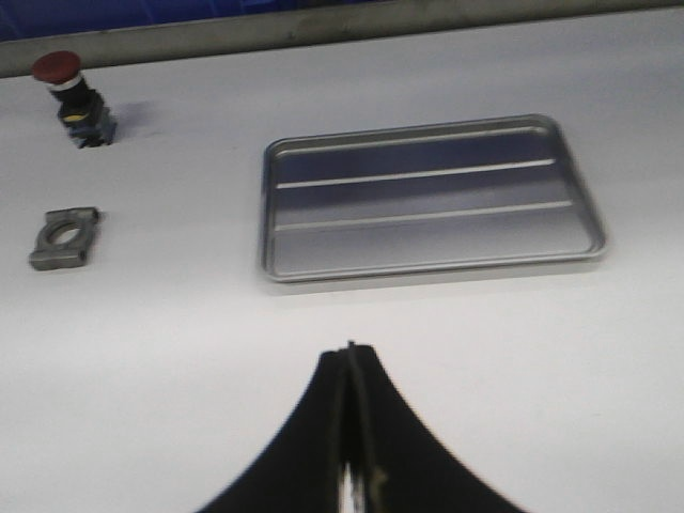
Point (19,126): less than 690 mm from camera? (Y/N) Y
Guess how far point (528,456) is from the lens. approximately 11.0 in
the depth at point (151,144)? approximately 18.6 in
